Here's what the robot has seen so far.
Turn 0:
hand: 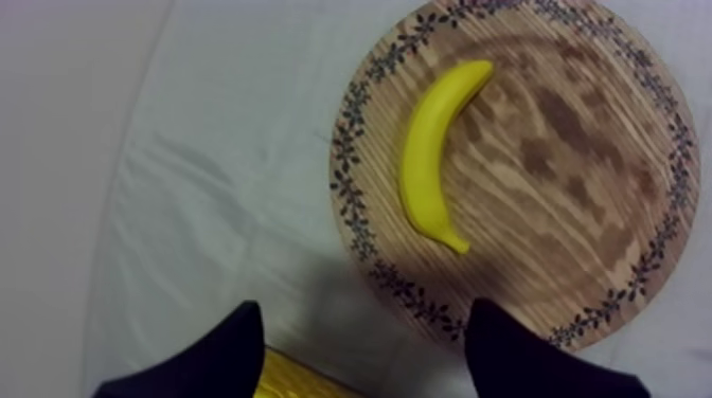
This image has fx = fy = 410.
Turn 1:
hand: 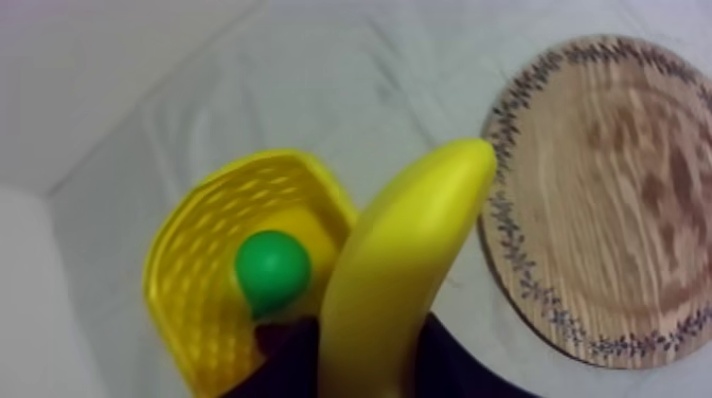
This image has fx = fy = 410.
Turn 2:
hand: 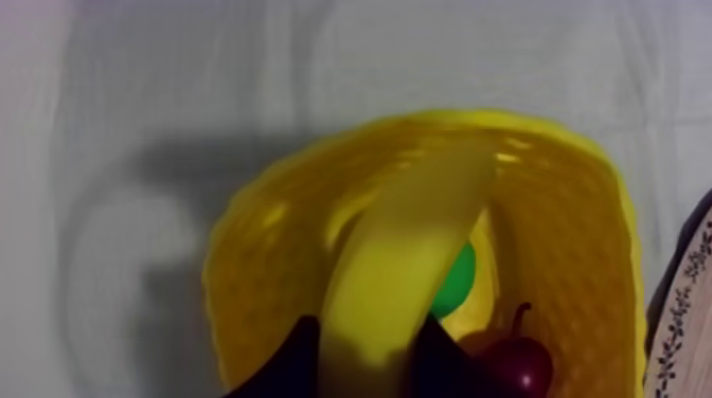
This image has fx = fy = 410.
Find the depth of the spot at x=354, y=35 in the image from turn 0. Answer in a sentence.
The estimated depth of the spot at x=354, y=35 in the image from turn 0 from the camera is 0.374 m.
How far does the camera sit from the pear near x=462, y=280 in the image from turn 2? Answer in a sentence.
Seen from the camera, the pear near x=462, y=280 in the image from turn 2 lies at a depth of 0.224 m.
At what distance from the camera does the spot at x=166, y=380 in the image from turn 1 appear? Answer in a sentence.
The depth at the spot at x=166, y=380 in the image from turn 1 is 0.401 m.
